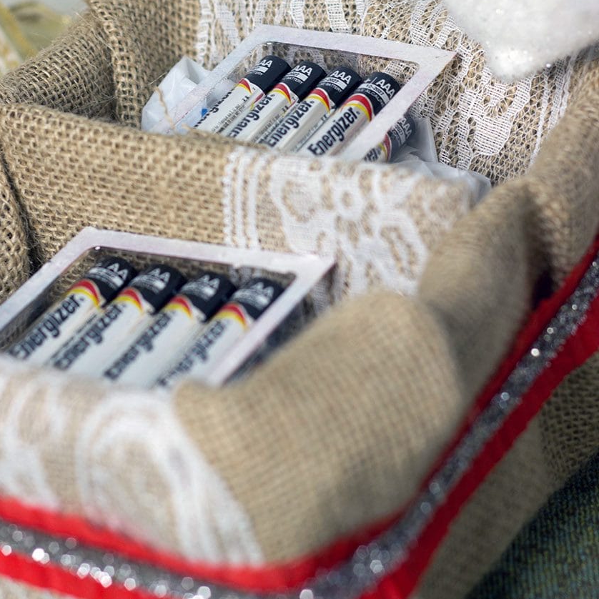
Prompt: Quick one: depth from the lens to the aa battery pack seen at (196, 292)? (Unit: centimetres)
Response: 53.3 cm

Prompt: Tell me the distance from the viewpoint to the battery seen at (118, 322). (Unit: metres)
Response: 0.529 m

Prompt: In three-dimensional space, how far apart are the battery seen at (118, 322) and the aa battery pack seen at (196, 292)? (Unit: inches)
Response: 0.9 in

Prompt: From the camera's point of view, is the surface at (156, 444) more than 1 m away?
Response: no

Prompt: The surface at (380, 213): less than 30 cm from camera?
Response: no

